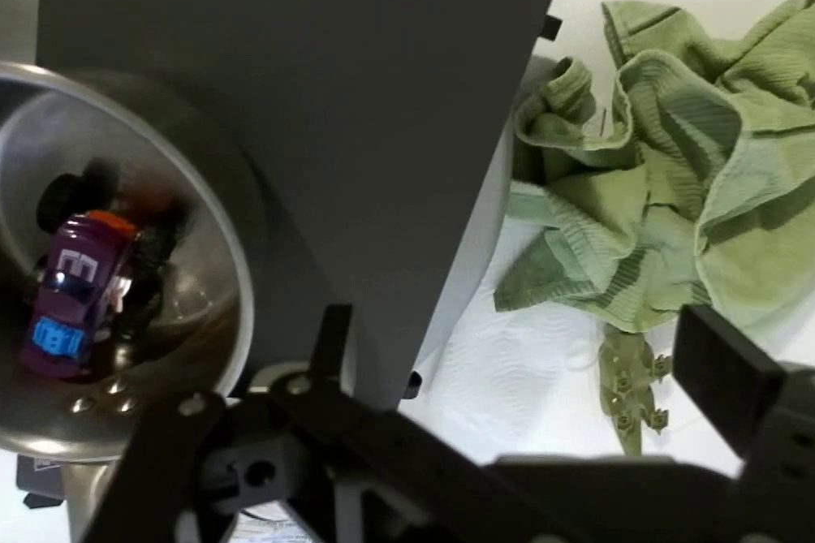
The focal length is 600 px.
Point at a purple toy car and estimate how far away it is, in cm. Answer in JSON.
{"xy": [85, 280], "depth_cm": 24.2}
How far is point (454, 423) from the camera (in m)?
0.581
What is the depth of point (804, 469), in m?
0.085
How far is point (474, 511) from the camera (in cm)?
7.5
